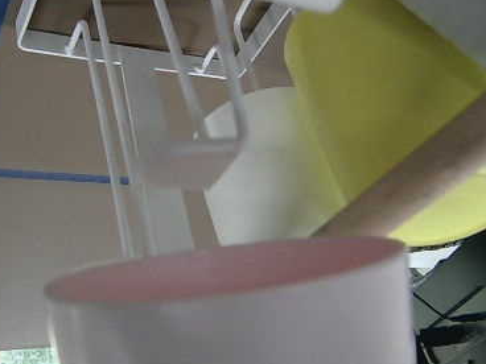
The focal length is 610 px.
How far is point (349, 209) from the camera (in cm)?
16.9
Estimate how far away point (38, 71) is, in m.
0.34
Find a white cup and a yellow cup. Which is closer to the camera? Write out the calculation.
White cup: at (268, 348), depth ≈ 8.9 cm
Yellow cup: at (381, 81), depth ≈ 19.5 cm
Comparison: 8.9 < 19.5
Answer: white cup
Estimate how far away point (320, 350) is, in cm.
9.2
